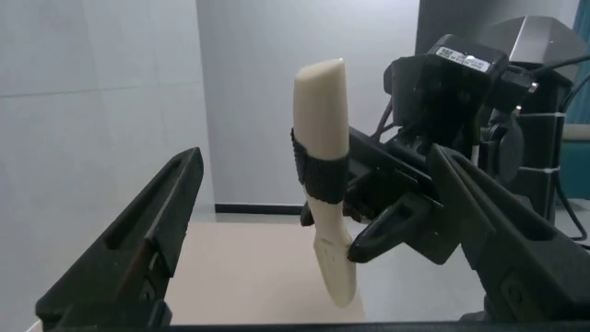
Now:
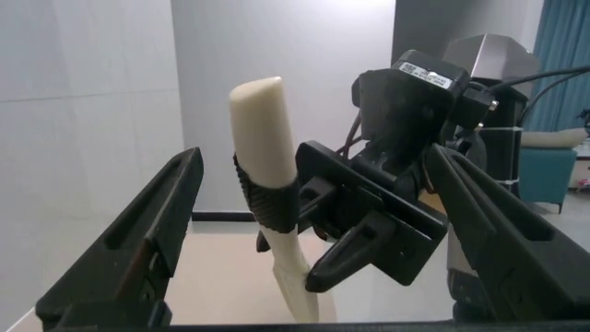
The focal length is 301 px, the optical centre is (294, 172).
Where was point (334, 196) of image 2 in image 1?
[369, 179]
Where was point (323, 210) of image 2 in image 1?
[359, 191]
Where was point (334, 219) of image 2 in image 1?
[368, 201]
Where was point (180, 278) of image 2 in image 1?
[207, 264]
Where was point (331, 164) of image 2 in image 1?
[367, 148]
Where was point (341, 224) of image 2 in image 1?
[376, 205]
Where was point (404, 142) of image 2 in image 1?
[439, 124]
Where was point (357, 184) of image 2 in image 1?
[392, 165]
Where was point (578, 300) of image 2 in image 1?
on the gripper
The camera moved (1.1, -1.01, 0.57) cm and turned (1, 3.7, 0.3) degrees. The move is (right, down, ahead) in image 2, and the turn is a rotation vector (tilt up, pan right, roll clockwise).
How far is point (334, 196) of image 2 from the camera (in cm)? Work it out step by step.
Same point in image 1: (369, 179)
Lens distortion: small
Without the rotation = (369, 179) rotated by (-1, -3.7, -0.3) degrees = (349, 184)
Parallax in x = 349 - 334 = 15 px
Pixels from centre = 349 - 294 = 55 px
Depth = (focal length · move right - pixels from centre · move ahead) / parallax = (301 · 1.1 - 55 · 0.57) / 15 = (331.1 - 31.35) / 15 = 299.75 / 15 = 20.0 cm
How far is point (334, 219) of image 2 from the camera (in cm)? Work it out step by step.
Same point in image 1: (368, 201)
Lens distortion: small
Without the rotation = (368, 201) rotated by (-1, -3.7, -0.3) degrees = (348, 206)
Parallax in x = 348 - 334 = 14 px
Pixels from centre = 348 - 294 = 54 px
Depth = (focal length · move right - pixels from centre · move ahead) / parallax = (301 · 1.1 - 54 · 0.57) / 14 = (331.1 - 30.78) / 14 = 300.32 / 14 = 21.5 cm
